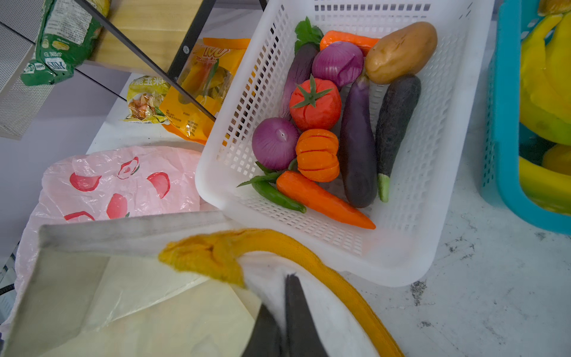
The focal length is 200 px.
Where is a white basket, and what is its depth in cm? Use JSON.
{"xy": [389, 254], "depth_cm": 19.0}
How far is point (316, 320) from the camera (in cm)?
7.9
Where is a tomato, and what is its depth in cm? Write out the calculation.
Pixel: (316, 113)
Edges: (289, 104), (341, 101)
Apparent size = sqrt((341 - 289)^2 + (104 - 101)^2) = 52 px
Physical size ≈ 7.2 cm
Depth = focal length * physical size / apparent size = 200 * 7.2 / 52 = 27.7 cm
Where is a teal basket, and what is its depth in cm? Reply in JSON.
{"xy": [506, 133], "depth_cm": 16.6}
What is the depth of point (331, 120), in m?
0.27
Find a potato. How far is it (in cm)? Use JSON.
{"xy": [403, 51], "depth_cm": 25.8}
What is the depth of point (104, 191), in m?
0.37
